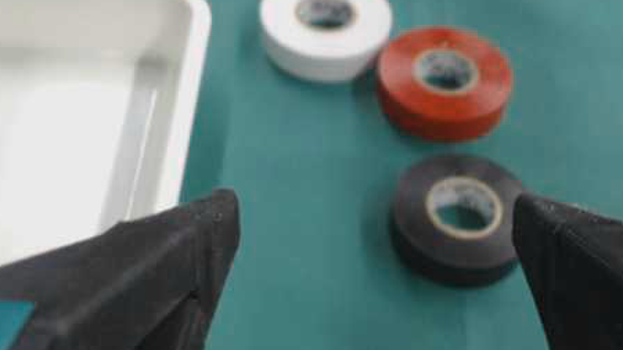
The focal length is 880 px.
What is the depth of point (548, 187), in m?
0.47
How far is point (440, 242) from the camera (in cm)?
41.5
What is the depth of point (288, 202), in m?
0.44
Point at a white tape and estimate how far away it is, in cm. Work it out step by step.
Position in the image: (326, 21)
Opposite edges: (262, 26), (391, 26)
Apparent span = 391 - 262 = 129 px
Real span ~ 7.4 cm
Depth = focal length * real span / apparent span = 880 * 7.4 / 129 = 50.5 cm
